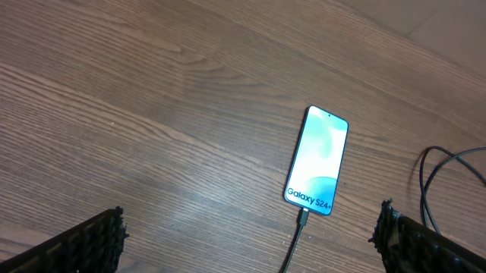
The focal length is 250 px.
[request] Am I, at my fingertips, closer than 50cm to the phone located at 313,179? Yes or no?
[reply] yes
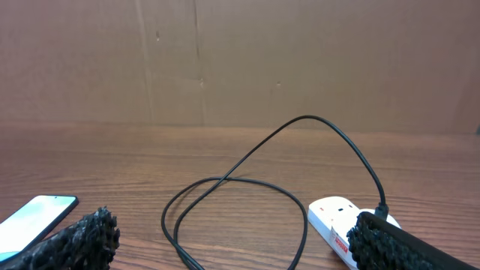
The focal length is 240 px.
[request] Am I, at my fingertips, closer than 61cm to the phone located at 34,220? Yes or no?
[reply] yes
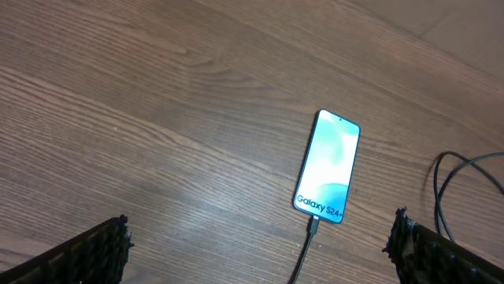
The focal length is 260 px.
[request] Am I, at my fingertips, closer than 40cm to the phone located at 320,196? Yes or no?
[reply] yes
